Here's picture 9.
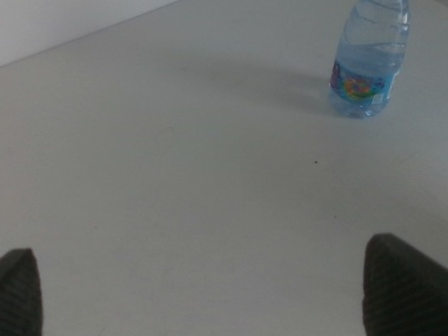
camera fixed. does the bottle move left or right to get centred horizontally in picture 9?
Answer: left
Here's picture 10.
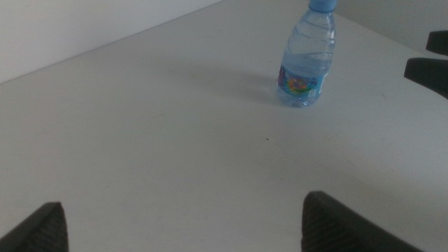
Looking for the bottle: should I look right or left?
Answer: right
